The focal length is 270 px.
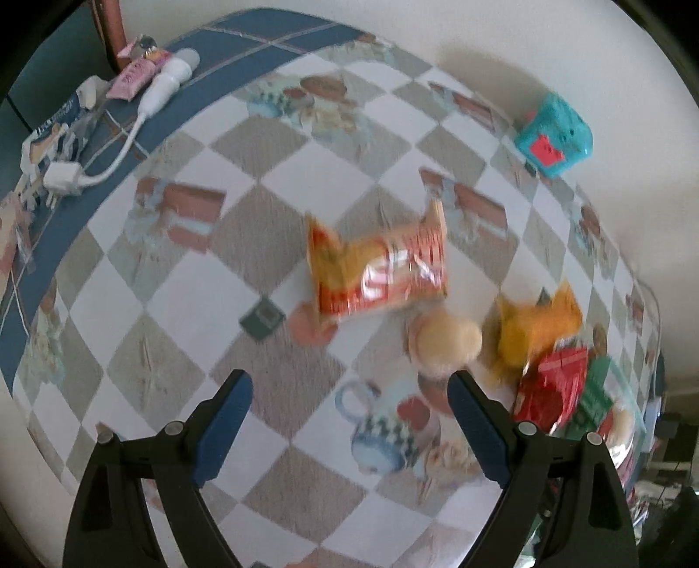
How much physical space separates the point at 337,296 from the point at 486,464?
4.22 inches

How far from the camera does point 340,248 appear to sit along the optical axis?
0.14 meters

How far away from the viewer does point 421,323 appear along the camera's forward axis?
0.18m

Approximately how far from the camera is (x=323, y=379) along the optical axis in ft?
0.53

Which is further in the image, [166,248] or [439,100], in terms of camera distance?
[439,100]

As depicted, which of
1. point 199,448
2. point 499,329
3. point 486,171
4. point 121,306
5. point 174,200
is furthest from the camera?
point 486,171

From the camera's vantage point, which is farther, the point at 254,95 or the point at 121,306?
the point at 254,95

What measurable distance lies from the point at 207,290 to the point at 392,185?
15.6 centimetres

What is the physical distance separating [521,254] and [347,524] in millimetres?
267

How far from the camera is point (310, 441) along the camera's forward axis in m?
0.15

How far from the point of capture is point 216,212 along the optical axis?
0.17 metres

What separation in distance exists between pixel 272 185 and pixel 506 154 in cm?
26.3

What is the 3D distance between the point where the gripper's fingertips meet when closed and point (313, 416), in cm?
4.9

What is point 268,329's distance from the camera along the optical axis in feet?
0.52

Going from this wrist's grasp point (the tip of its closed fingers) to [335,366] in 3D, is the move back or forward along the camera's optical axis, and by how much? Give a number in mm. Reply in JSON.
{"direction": "forward", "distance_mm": 32}

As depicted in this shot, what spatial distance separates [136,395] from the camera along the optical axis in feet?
0.43

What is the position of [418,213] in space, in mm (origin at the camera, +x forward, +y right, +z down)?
(196, 54, -67)

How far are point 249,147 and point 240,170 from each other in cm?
2.5

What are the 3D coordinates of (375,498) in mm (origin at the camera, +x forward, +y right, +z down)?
(148, 18, 137)

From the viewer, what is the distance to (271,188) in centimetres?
17.8

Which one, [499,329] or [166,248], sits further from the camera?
[499,329]

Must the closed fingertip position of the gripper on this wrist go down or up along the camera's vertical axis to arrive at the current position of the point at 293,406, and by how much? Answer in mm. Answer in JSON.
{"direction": "down", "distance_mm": 30}

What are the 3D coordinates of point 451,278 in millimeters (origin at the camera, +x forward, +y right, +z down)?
(190, 77, -16)

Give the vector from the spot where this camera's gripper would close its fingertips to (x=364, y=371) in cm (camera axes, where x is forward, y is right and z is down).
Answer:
(3.5, 1.0, 1.0)

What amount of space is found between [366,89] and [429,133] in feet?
0.28

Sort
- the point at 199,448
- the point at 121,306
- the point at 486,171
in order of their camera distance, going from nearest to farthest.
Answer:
the point at 199,448 → the point at 121,306 → the point at 486,171

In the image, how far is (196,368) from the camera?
0.15 meters
